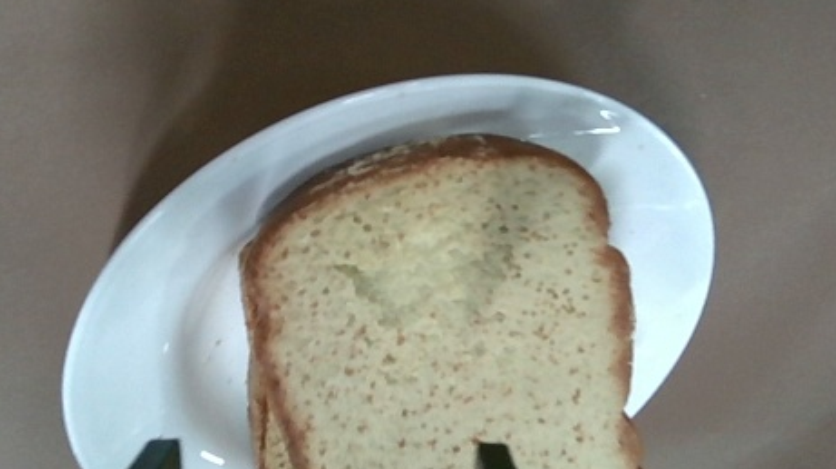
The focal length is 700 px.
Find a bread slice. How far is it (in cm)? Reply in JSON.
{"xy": [437, 299], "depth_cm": 20.2}
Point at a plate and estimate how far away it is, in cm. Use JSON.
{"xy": [155, 357], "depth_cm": 21.7}
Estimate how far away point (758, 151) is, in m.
0.265
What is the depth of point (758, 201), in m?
0.282
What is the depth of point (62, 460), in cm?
26.4
